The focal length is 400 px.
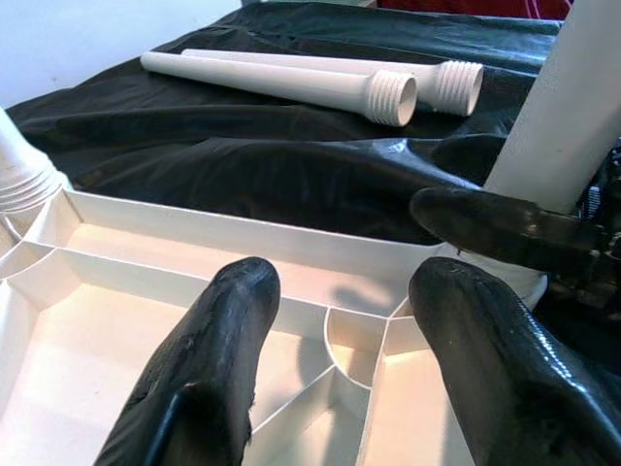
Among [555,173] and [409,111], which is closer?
[555,173]

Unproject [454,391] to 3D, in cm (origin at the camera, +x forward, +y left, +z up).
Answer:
(8.0, -2.9, -3.2)

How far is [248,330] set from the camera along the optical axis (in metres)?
0.077

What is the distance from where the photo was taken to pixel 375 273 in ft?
0.786

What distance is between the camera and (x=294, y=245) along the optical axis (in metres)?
0.244

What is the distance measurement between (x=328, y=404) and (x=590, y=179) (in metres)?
0.153

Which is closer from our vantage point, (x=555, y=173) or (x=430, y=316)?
(x=430, y=316)

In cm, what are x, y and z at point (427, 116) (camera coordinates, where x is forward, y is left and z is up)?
(40.0, -11.6, 11.8)

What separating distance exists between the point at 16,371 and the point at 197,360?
209mm

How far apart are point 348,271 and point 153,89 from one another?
385 millimetres

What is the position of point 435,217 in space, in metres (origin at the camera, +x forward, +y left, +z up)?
(0.187, -0.058, 0.007)

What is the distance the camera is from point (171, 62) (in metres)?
0.494

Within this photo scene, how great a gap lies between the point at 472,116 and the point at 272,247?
0.268 meters

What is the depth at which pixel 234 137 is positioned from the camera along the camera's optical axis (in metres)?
0.376

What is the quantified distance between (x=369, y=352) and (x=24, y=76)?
560 millimetres

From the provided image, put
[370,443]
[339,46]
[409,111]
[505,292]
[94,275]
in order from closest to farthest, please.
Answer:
[505,292] < [370,443] < [94,275] < [409,111] < [339,46]

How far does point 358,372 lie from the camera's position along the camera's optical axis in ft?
0.634

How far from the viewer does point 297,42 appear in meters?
0.594

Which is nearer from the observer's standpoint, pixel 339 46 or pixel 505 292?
pixel 505 292

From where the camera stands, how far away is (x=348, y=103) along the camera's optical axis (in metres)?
0.391

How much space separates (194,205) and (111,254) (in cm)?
7.5

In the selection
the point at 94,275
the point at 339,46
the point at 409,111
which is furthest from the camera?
the point at 339,46

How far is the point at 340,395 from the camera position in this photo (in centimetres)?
18.5
